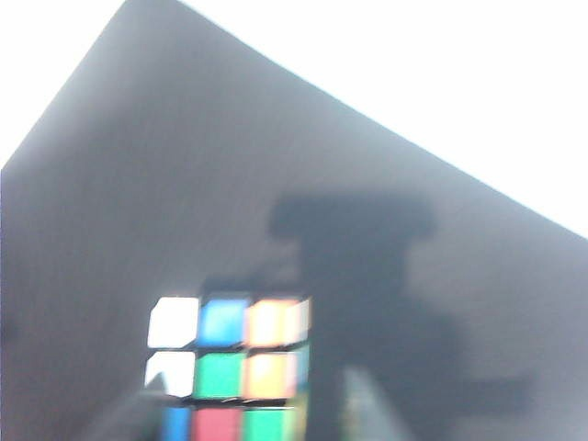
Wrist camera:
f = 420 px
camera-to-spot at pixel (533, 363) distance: 21cm
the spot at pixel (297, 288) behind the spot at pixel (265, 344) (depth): 6cm
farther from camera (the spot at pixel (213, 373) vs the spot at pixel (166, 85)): the spot at pixel (166, 85)
